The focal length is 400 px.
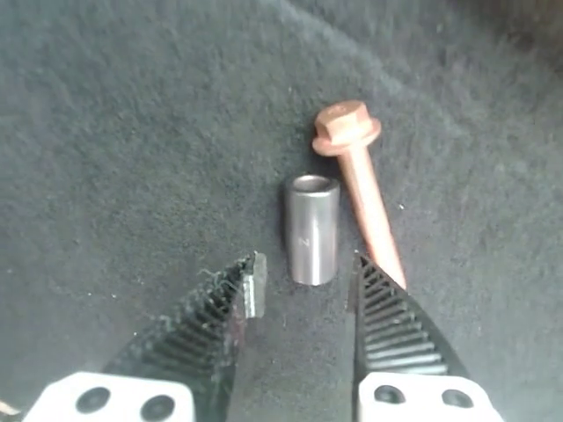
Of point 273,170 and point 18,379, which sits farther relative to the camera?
point 18,379

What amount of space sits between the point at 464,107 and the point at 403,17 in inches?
1.35

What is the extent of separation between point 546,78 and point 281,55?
3.19 inches

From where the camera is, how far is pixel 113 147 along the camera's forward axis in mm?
143

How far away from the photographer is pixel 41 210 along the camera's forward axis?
15.6cm

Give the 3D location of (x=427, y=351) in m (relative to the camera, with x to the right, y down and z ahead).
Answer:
(0.033, 0.032, 0.089)

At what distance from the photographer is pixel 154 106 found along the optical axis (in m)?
0.136

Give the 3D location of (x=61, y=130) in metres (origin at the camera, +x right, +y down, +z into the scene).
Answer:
(-0.076, -0.026, 0.142)

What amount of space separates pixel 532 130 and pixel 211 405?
124 mm

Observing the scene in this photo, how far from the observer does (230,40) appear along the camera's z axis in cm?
12.6

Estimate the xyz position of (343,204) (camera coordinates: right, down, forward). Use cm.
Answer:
(2.4, 0.0, 14.3)

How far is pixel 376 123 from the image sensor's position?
125mm

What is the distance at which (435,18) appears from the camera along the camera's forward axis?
0.118 meters

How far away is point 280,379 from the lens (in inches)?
7.29

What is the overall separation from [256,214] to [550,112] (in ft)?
0.334

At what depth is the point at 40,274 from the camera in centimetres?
16.7

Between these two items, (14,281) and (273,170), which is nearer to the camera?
(273,170)

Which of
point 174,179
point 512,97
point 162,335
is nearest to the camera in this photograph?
point 162,335

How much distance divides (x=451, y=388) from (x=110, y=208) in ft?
0.421

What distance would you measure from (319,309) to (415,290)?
0.039m

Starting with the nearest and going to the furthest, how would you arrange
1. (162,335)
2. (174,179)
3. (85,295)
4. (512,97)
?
(162,335) < (512,97) < (174,179) < (85,295)

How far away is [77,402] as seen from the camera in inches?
2.84

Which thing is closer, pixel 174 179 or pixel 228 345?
pixel 228 345
